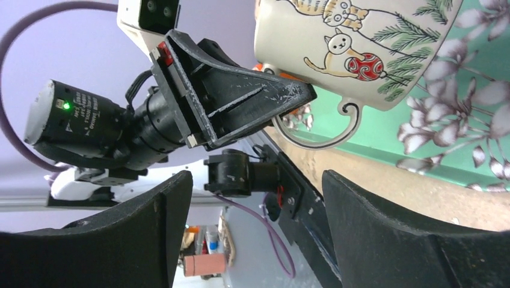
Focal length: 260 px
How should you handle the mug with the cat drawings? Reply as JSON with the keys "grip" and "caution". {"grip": "hold it gently but securely by the handle or body", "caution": "avoid squeezing hard or knocking it, as it may be breakable"}
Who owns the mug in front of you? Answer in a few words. Can't tell from the photo.
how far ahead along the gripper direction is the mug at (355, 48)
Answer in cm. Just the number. 7.3
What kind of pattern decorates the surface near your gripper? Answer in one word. Floral
